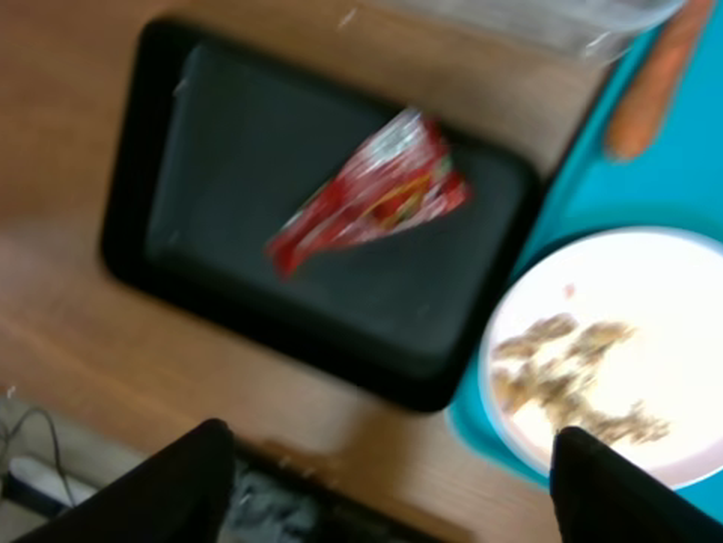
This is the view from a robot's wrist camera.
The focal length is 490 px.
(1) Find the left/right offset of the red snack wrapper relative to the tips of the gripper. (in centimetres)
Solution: 0.3 cm to the right.
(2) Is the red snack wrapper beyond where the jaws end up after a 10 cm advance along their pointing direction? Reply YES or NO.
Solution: YES.
